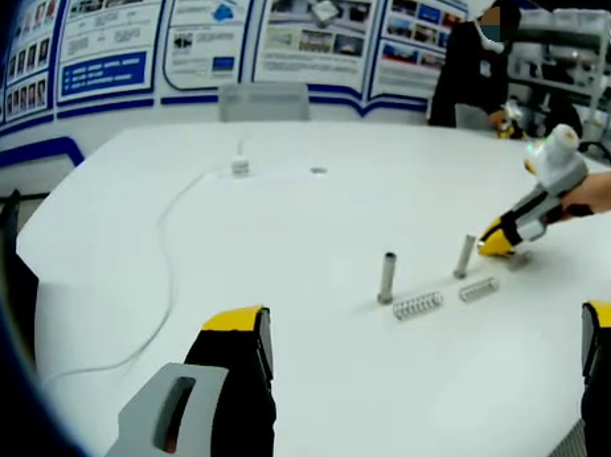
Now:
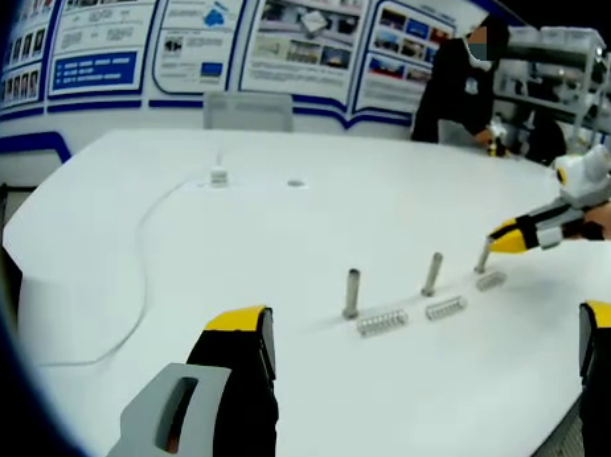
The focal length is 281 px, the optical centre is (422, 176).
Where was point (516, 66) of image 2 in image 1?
[529, 49]
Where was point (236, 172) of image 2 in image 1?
[256, 162]
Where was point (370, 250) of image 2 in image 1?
[399, 234]
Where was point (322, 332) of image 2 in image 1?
[356, 318]
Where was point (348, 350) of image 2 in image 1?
[384, 336]
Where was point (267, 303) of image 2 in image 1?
[299, 291]
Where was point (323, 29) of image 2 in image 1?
[334, 18]
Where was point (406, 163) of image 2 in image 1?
[426, 147]
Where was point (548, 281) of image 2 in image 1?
[574, 262]
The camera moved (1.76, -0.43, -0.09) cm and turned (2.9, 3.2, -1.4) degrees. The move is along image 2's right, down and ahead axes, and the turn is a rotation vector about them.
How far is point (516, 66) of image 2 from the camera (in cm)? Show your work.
In image 1: (529, 49)
Lens distortion: too large to triangulate
Depth by eye ≈ 321.5 cm
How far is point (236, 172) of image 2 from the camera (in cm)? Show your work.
In image 1: (256, 162)
Lens distortion: too large to triangulate
Depth by eye ≈ 52.9 cm
